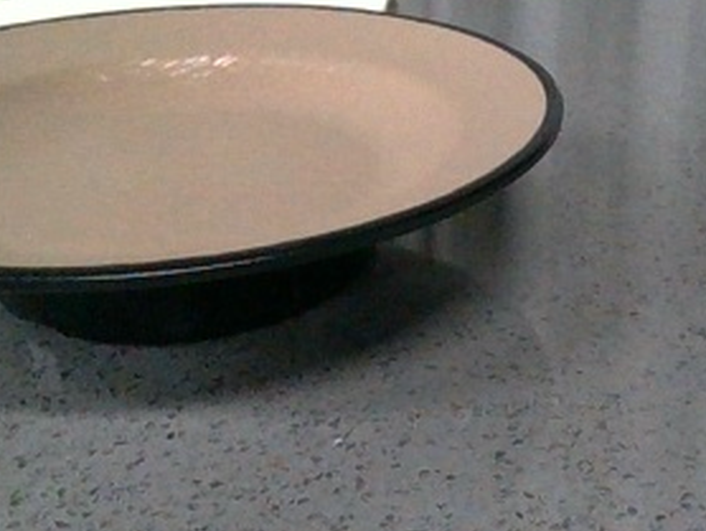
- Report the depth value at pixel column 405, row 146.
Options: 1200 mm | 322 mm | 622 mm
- 322 mm
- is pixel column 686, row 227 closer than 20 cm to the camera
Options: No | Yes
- No
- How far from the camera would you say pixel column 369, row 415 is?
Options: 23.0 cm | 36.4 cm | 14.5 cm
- 23.0 cm
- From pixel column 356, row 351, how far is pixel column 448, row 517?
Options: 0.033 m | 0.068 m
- 0.068 m
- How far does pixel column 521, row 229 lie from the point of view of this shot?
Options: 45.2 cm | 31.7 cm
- 31.7 cm
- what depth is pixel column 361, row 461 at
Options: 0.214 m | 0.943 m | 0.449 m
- 0.214 m
